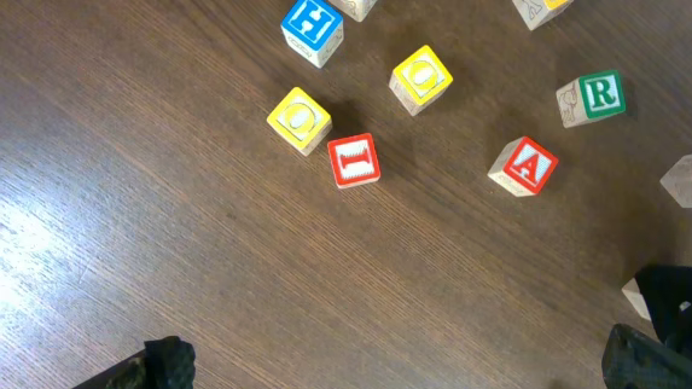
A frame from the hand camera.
Along the gripper's pointing direction, the cube near (423, 79) lies ahead of the fingertips by 0.205 m.
The planar move that aligns the end effector with the cube near (423, 79) is 0.024 m to the right and 0.040 m up.
